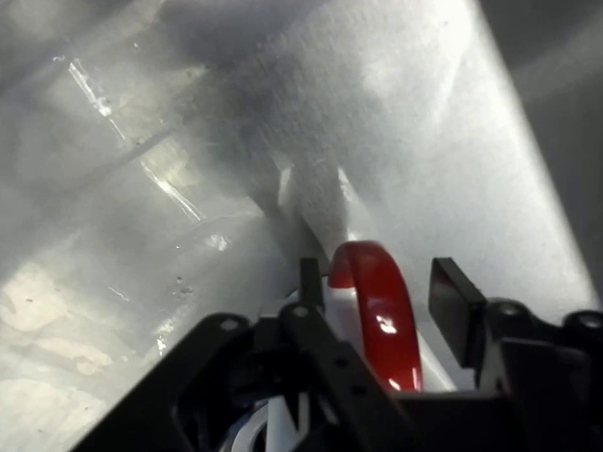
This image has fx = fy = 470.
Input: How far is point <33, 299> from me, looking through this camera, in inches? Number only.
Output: 8.8
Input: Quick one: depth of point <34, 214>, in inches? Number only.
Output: 8.1
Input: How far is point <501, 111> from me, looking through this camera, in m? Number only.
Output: 0.206
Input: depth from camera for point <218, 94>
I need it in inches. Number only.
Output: 7.6
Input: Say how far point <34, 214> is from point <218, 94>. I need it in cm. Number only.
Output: 9.8
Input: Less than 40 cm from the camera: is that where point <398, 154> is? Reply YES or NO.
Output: YES
